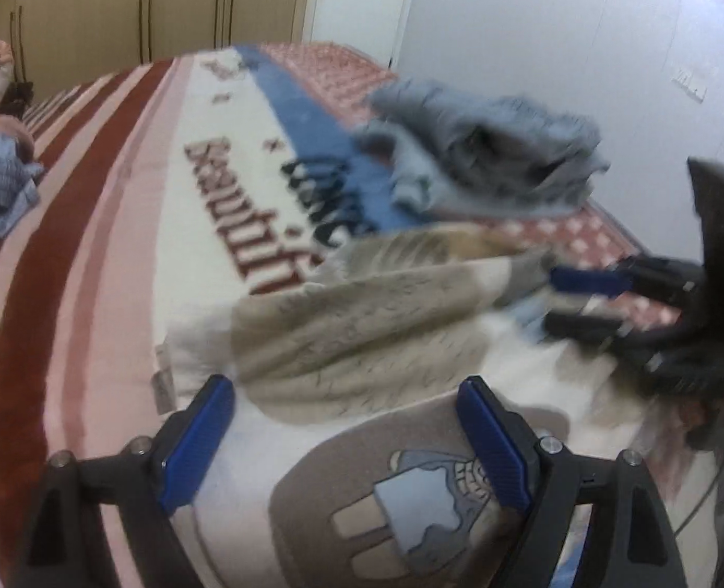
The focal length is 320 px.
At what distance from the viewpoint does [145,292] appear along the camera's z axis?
0.170m

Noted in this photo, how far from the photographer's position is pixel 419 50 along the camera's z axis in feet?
6.622

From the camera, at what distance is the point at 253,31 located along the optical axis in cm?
127.0

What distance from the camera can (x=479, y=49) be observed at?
154.3 cm

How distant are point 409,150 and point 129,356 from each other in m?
0.264

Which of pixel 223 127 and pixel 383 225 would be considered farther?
pixel 223 127

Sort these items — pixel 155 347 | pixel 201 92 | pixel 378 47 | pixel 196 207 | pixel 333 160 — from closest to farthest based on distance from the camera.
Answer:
pixel 155 347 < pixel 196 207 < pixel 333 160 < pixel 201 92 < pixel 378 47

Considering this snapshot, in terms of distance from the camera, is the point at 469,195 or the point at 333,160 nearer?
the point at 469,195

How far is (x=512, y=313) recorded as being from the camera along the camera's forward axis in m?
0.157

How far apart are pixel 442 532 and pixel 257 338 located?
95 millimetres

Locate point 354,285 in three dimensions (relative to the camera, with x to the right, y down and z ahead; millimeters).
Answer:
(-3, -3, 125)

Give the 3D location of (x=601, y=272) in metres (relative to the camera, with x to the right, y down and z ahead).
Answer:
(0.159, -0.014, 0.168)

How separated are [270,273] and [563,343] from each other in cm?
18.1

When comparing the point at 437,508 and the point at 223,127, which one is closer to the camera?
the point at 437,508

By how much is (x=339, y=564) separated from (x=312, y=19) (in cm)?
274.9

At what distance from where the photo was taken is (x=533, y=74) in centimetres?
130.0

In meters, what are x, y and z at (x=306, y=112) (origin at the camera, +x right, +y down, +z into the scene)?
(-0.076, -0.254, 0.392)

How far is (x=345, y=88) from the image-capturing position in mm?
510

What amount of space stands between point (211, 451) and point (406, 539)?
0.068m

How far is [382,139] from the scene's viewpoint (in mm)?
296

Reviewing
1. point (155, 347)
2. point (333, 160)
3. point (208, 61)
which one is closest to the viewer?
point (155, 347)

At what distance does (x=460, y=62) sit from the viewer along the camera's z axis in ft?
5.664

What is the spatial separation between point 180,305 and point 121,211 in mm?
136
